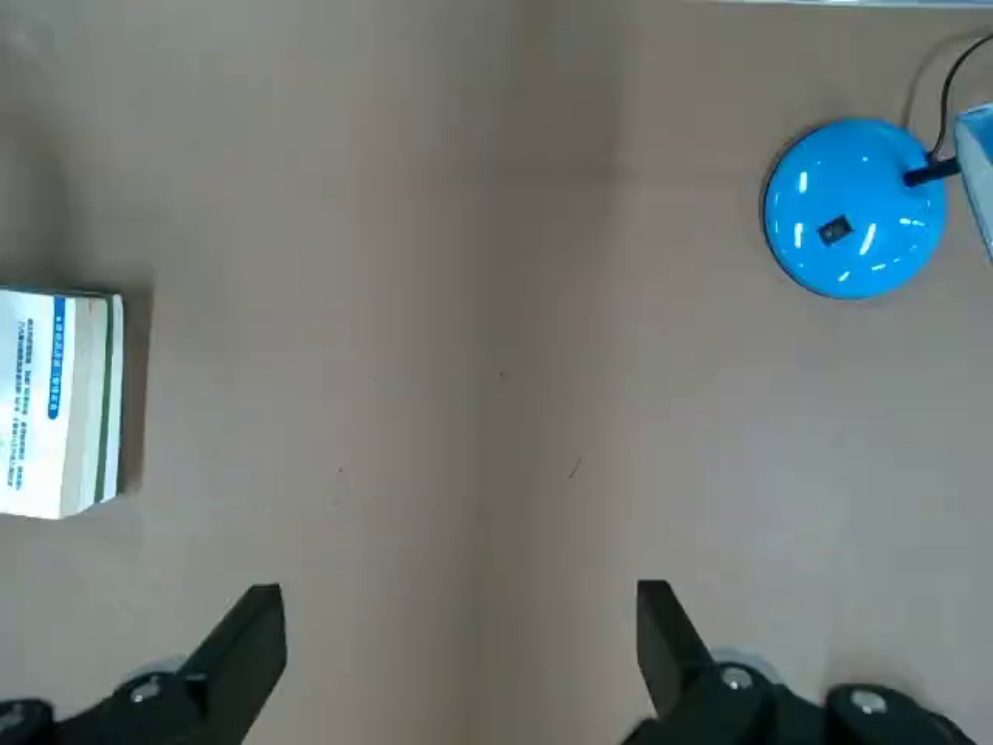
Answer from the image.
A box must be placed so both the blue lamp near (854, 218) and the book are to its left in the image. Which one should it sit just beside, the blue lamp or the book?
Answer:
The blue lamp
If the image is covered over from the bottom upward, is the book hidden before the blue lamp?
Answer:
Yes
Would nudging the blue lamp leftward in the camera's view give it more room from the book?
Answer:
No
